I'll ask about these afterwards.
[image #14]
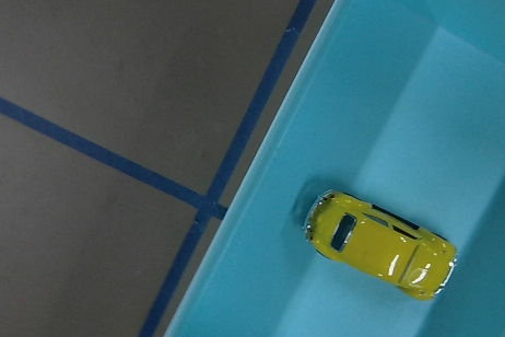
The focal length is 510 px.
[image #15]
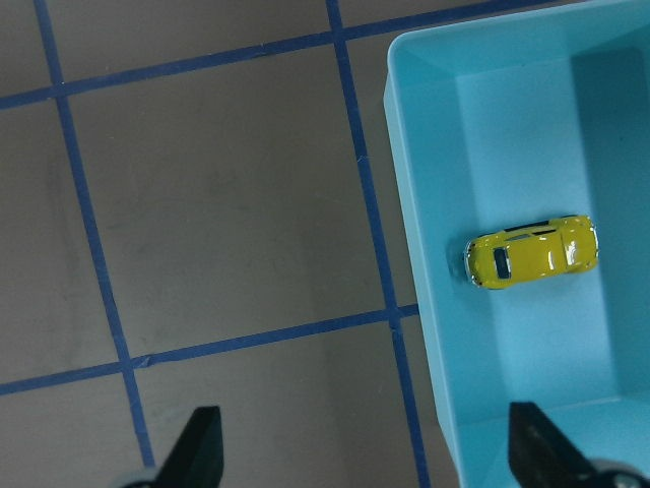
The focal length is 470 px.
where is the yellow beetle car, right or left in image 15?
right
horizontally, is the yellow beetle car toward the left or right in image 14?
right
